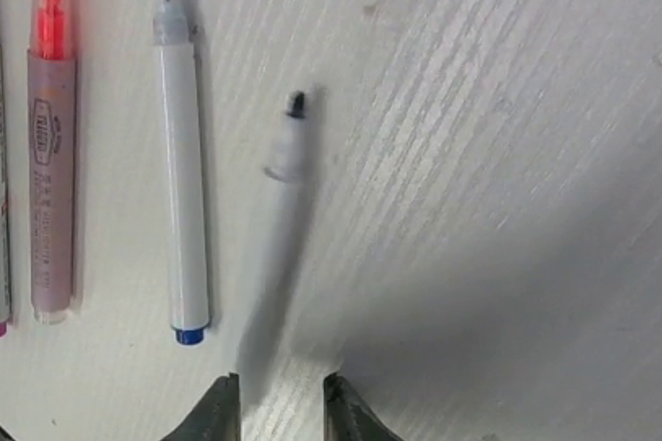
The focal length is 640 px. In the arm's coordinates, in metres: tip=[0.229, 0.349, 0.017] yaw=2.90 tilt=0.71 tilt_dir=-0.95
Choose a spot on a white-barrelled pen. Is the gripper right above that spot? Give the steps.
White-barrelled pen: pixel (173, 49)
Going straight down, the gripper lands at: (299, 371)
Offset right in the picture ≈ -0.028 m
Offset up in the picture ≈ 0.072 m
Picture right, in the arm's axes = (cos(yaw), sin(yaw)) = (cos(2.90), sin(2.90)) = (-0.971, 0.239)
Picture up, in the arm's axes = (-sin(yaw), cos(yaw)) = (-0.239, -0.971)
Move = offset right · picture right + offset up · picture up = -0.028 · (-0.971, 0.239) + 0.072 · (-0.239, -0.971) = (0.010, -0.077) m
Goal = tip + move = (0.229, 0.349) + (0.010, -0.077) = (0.239, 0.272) m
Distance to move = √(0.010² + (-0.077)²) = 0.078 m
Lined up (within 0.02 m)? 0.078 ≥ 0.02, so no
